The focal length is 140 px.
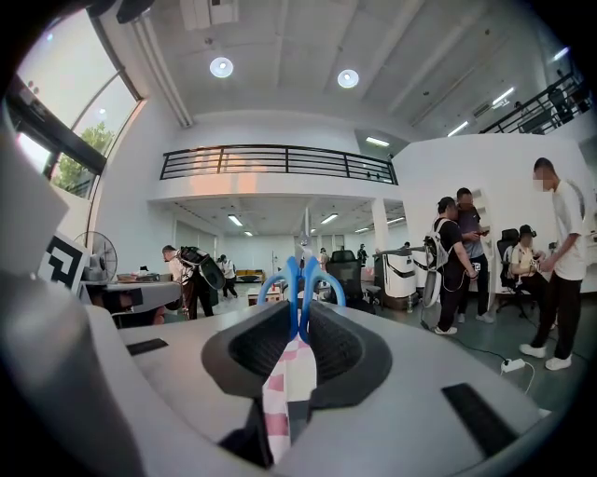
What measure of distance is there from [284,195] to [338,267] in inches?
68.90

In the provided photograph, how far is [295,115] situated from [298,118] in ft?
0.502

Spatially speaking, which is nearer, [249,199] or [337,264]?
[337,264]

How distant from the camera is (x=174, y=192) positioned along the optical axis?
2.361 m

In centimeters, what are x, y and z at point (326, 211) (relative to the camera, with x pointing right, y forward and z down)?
(85.4, 451.4, -74.8)

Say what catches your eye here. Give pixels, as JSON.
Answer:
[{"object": "hall", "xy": [458, 261]}, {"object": "blue handles", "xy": [301, 280]}]

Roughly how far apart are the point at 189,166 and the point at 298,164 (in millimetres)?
2564

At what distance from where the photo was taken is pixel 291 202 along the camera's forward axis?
3705 mm

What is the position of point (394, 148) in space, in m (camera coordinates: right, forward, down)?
(3.930, 4.735, -3.564)

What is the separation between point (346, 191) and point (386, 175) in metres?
1.781

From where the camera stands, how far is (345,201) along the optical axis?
150.97 inches

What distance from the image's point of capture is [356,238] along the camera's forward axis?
6.476 metres

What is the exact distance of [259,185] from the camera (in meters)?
2.657

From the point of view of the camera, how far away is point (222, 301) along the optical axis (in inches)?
147.16

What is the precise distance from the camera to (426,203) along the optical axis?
2472 millimetres

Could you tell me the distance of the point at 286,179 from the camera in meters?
2.768

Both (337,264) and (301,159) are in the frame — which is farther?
(301,159)
